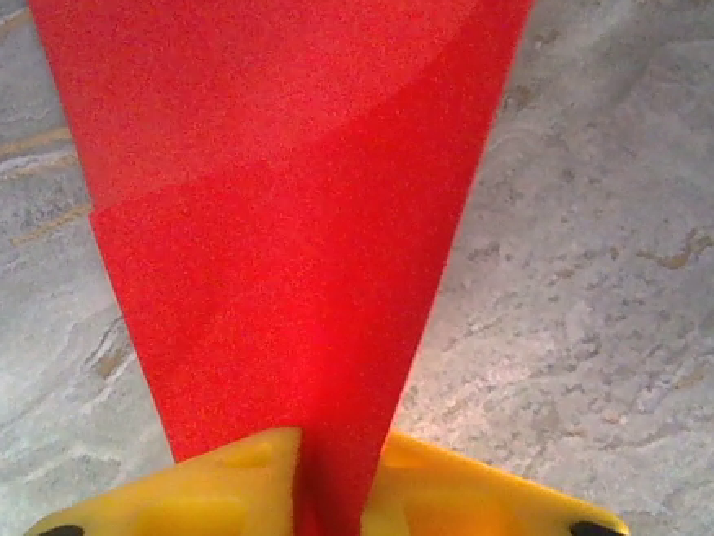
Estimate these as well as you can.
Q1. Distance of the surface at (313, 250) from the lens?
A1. 9.7 cm

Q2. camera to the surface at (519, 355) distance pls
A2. 10.8 cm

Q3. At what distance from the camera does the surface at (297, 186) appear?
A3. 9.6 cm

